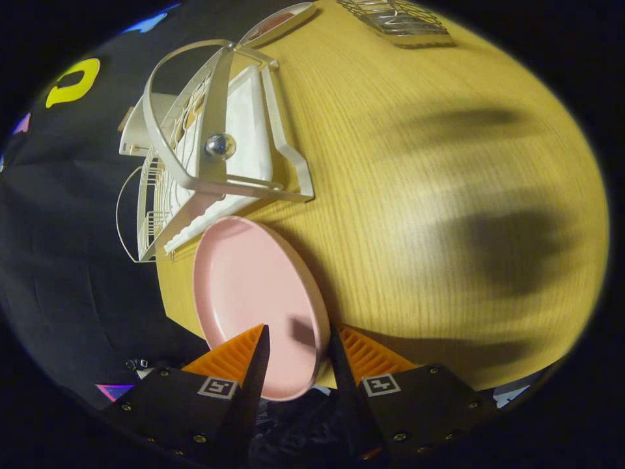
Estimate depth: the point at <325, 111>. (in inches) Round it.
6 in.
Report the depth difference of the pink plate at <255, 293> with respect to the dish rack at <209, 149>. (in inches) Round it.
4 in.
Find the depth of the point at <254, 206>. (in inches) Round it.
8 in.
How far away from the viewer does the point at <169, 251> sit (inches)? Round it.
14 in.
Can you tell how far the point at <401, 347> is from the camera (inches)? Round it.
4 in.
What's the camera depth reading for the point at <231, 187> (inches)? Round it.
4 in.
Camera distance of the point at <302, 91> (inches)? Round it.
6 in.
